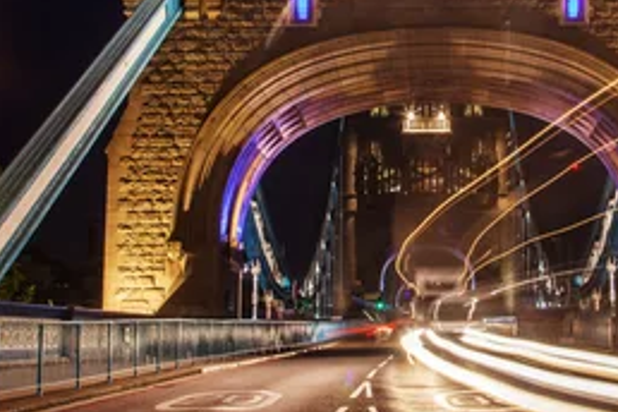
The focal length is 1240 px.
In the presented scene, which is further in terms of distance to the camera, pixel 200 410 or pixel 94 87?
pixel 94 87

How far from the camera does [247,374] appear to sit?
71.9 feet

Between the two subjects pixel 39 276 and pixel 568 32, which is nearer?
pixel 568 32

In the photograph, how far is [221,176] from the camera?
37457mm

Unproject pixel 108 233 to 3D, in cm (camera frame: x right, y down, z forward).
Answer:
(-553, 73, 3574)

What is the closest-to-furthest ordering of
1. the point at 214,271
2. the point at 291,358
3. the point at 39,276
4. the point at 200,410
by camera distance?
the point at 200,410 → the point at 291,358 → the point at 214,271 → the point at 39,276

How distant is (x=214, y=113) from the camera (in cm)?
3597

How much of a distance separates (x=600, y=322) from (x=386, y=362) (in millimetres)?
8559

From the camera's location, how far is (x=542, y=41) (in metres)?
35.3

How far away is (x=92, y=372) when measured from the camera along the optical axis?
62.1 ft

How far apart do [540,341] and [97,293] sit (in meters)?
33.9

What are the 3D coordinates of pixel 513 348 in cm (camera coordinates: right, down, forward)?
(553, 386, 3345)

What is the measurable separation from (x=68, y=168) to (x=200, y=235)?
20.2 feet

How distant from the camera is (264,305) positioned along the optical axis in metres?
66.8

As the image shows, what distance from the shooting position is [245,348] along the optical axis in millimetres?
31777

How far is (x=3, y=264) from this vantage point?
27948 millimetres

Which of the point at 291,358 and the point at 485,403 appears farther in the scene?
the point at 291,358

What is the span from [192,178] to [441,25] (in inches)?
332

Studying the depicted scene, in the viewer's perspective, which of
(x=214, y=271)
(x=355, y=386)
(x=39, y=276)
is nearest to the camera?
(x=355, y=386)

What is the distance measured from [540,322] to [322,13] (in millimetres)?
21947

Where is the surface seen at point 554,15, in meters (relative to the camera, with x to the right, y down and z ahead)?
(7.11, -5.52, 35.26)

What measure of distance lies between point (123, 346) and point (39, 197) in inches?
386

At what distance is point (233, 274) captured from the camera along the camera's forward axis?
40.8 meters
